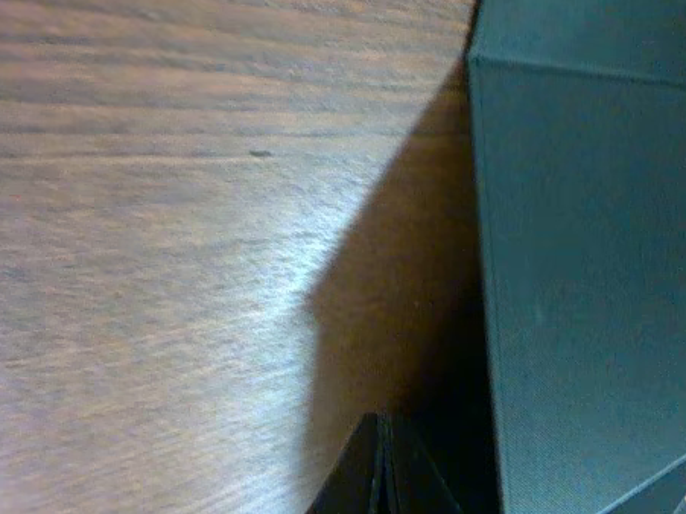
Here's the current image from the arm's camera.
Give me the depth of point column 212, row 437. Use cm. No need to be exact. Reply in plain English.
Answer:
Its depth is about 19 centimeters.
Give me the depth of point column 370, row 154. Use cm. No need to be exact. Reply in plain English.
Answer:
Its depth is about 16 centimeters.
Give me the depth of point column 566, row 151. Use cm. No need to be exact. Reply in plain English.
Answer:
Its depth is about 18 centimeters.
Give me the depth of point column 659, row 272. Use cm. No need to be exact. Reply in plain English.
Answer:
Its depth is about 21 centimeters.
